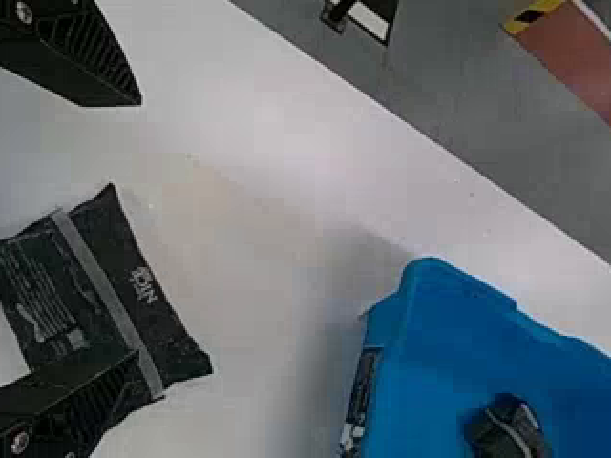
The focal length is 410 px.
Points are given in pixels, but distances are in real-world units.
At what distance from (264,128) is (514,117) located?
2.053 metres

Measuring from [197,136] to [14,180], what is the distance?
0.125 metres

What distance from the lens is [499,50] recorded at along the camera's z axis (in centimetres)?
212.7

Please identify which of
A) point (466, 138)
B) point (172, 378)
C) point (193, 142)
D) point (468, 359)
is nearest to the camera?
point (172, 378)

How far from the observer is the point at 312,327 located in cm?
32.5

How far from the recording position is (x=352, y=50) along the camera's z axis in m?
1.563

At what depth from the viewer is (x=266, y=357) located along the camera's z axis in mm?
300

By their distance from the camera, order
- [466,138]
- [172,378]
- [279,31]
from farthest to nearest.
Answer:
[466,138]
[279,31]
[172,378]

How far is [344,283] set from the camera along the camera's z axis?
1.150 ft

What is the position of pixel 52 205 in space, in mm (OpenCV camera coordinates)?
(-159, -15, 253)

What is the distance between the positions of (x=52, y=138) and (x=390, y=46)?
1658mm

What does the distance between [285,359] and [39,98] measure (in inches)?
9.73

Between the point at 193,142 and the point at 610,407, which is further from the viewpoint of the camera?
the point at 610,407

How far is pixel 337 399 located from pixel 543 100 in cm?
243.2

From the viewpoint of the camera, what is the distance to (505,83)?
6.807 ft

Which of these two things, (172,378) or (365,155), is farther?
(365,155)

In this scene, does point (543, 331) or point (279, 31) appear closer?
point (543, 331)

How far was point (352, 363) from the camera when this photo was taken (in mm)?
335

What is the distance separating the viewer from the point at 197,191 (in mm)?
304

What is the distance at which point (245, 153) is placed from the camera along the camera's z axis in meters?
0.332

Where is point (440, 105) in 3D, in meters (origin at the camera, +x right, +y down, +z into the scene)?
(0.567, -0.521, 1.756)

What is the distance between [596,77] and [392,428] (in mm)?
3140

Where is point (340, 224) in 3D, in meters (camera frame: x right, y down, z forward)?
(0.031, -0.004, 0.363)
